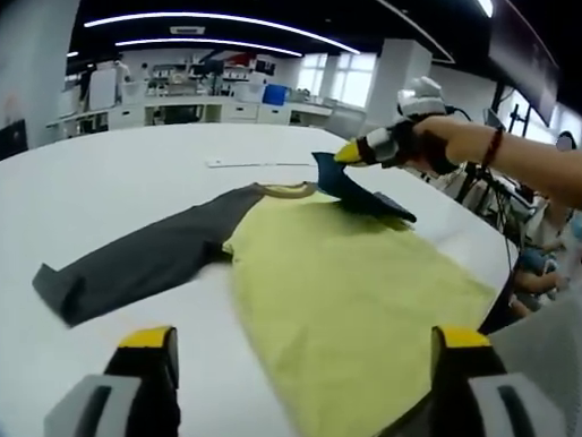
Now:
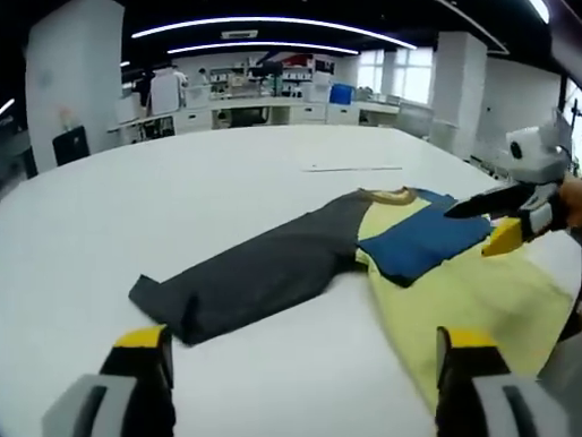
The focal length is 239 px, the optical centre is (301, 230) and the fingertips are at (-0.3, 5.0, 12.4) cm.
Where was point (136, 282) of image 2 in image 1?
[38, 270]
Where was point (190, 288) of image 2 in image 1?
[77, 275]
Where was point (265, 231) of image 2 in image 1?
[152, 223]
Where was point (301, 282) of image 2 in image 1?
[168, 270]
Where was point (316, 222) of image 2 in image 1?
[199, 215]
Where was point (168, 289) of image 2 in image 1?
[61, 276]
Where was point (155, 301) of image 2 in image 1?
[50, 288]
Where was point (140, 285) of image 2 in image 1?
[41, 273]
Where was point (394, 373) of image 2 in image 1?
[247, 365]
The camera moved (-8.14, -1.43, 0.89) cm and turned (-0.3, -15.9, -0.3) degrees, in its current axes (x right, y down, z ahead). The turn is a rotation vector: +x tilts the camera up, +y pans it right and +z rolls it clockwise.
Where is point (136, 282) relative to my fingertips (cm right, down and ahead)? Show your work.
In image 1: (38, 270)
Lens distortion: too large to triangulate
Depth by eye ~ 24.7 cm
Right of the camera ~ -21.0 cm
Down from the camera ~ 6.6 cm
Offset = (right, down, depth) - fingertips = (-21.0, 6.6, 24.7) - (-0.3, 5.0, 12.4) = (-20.7, 1.6, 12.3) cm
Between the fingers? no
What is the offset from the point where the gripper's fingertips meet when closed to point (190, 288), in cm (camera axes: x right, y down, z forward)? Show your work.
In image 1: (77, 275)
Lens distortion: too large to triangulate
Depth by eye ~ 24.9 cm
Right of the camera ~ -12.7 cm
Down from the camera ~ 6.7 cm
Offset = (right, down, depth) - fingertips = (-12.7, 6.7, 24.9) - (-0.3, 5.0, 12.4) = (-12.4, 1.7, 12.5) cm
Between the fingers? no
